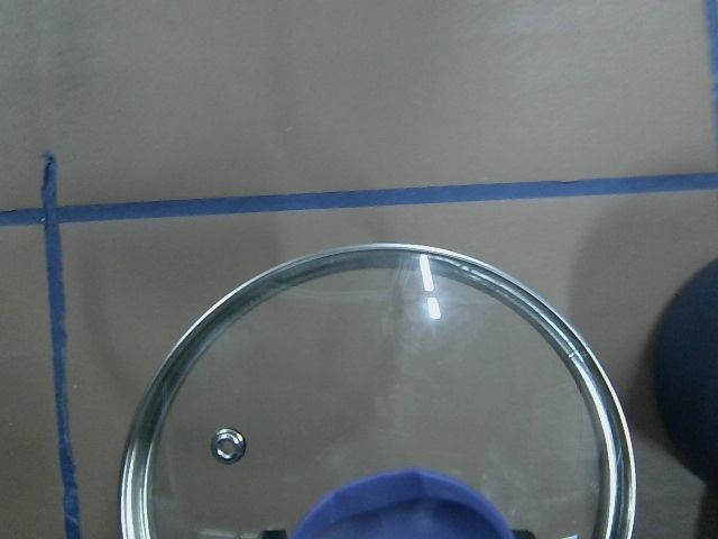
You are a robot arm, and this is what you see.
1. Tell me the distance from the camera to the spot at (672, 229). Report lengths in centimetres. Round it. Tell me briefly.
It's roughly 31 centimeters from the lens.
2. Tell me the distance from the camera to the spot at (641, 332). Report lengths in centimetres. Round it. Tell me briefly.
It's roughly 31 centimeters from the lens.
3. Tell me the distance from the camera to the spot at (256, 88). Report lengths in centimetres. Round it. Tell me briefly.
It's roughly 31 centimeters from the lens.
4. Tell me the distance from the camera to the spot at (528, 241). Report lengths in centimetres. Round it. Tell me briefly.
It's roughly 31 centimeters from the lens.
